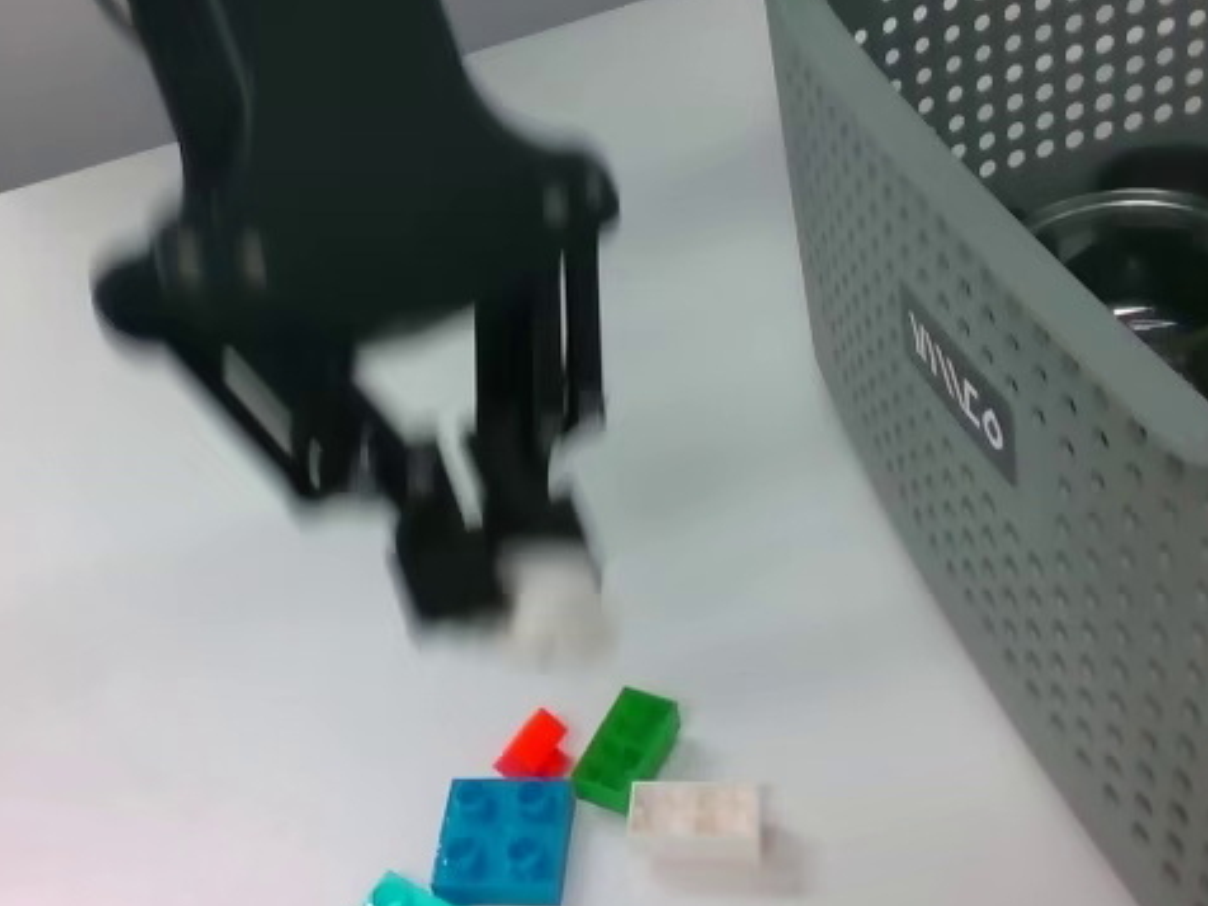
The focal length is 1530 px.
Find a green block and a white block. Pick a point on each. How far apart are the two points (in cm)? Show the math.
Green block: at (630, 747), depth: about 38.8 cm
White block: at (709, 823), depth: about 36.8 cm
Offset in the image plane: about 2.2 cm
Depth offset = 38.8 - 36.8 = 2.0 cm
Straight-line distance = sqrt(offset in the image plane^2 + depth offset^2) = sqrt(2.2^2 + 2.0^2) = 3.0 cm
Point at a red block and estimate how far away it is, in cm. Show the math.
Pixel: (534, 757)
Edges: (524, 777), (562, 724)
Apparent span = sqrt((562 - 524)^2 + (777 - 724)^2) = 65 px
Real span: about 1.7 cm
Distance from the camera = focal length * real span / apparent span = 1530 * 1.7 / 65 = 40.0 cm
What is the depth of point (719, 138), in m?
0.624
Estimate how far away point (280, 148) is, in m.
0.239
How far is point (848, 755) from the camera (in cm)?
38.5
